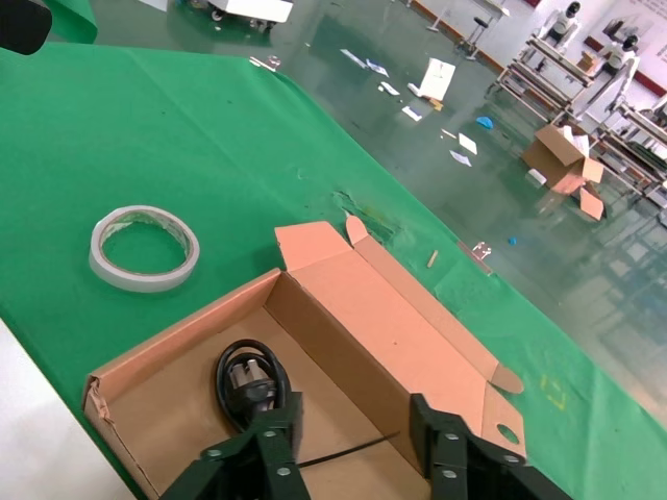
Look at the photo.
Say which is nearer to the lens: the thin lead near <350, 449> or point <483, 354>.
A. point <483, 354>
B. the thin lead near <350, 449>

B

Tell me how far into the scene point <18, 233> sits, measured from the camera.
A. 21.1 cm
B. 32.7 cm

B

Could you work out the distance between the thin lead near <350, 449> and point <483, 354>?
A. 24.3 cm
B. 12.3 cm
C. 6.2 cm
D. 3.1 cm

A

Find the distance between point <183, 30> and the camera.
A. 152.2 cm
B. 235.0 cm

B

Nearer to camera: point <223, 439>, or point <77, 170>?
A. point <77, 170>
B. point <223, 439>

B

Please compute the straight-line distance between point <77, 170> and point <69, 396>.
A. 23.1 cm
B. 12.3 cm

A

